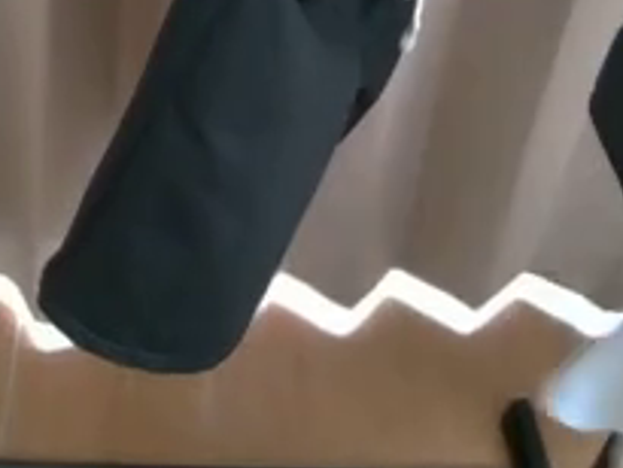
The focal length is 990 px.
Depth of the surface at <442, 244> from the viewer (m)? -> 1.52
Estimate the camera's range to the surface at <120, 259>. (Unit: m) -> 0.63
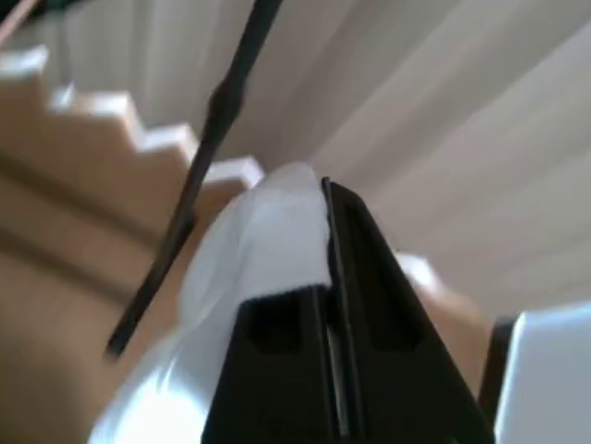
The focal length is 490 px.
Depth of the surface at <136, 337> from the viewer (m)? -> 1.17
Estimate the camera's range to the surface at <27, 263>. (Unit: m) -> 1.13
